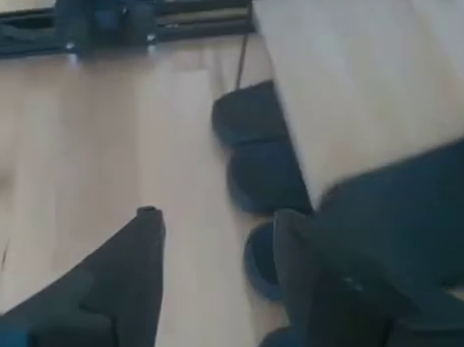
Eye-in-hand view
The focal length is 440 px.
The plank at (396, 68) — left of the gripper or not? No
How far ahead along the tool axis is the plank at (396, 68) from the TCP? 26 centimetres
